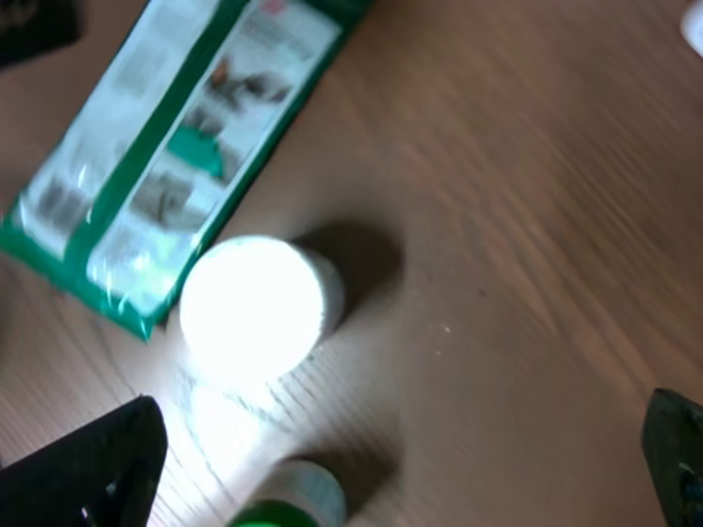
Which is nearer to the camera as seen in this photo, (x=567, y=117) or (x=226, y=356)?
(x=226, y=356)

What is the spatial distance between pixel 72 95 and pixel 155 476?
0.36m

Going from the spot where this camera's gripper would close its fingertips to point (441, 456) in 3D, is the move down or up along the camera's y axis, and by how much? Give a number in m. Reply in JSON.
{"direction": "down", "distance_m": 0.101}

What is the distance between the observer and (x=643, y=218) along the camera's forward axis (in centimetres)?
30.4

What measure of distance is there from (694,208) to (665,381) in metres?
0.12

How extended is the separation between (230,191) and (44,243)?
0.14 meters

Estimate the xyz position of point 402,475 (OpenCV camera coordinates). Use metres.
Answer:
(0.036, 0.150, 0.334)

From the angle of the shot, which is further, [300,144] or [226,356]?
[300,144]

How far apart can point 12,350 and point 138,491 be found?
365mm

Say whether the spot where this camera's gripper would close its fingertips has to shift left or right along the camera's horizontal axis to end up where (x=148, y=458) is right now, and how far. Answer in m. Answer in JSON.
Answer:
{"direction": "left", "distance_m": 0.047}

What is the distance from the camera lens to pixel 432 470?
330 millimetres

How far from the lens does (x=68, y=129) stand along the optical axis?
1.222 feet

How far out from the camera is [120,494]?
0.288ft

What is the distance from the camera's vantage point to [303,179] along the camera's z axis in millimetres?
343

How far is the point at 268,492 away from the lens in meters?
0.30

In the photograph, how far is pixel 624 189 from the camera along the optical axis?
306mm

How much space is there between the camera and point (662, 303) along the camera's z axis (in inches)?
11.92

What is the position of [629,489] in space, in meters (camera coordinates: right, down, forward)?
(0.190, 0.155, 0.308)

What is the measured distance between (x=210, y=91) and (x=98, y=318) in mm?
187

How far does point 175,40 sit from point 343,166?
148 millimetres

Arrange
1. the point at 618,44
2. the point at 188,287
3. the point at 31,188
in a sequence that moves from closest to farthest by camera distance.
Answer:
the point at 188,287
the point at 618,44
the point at 31,188

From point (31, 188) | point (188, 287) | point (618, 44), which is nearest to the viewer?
point (188, 287)

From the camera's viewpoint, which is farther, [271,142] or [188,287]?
[271,142]

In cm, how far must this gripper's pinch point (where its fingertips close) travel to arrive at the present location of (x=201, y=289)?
20.2

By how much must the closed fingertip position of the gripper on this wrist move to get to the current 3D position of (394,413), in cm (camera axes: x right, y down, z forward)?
(2.3, 7.1, 24.0)

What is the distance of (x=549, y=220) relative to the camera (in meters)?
0.31

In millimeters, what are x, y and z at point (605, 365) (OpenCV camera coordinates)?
(174, 70, 310)
